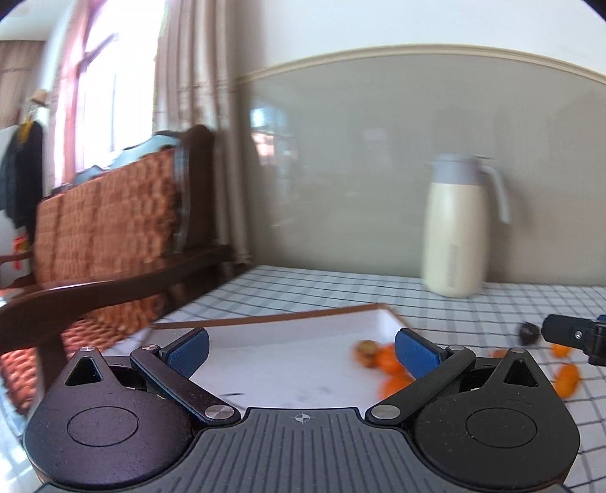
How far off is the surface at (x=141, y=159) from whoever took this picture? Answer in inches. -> Around 28.2 in.
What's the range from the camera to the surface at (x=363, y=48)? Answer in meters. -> Somewhere near 0.553 m.
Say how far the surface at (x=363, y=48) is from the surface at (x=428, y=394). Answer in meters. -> It's about 0.761 m.
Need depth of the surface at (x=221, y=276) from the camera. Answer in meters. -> Maybe 0.769 m.
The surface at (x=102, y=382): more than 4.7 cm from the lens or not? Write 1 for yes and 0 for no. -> 1
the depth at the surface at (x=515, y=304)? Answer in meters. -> 0.425 m.
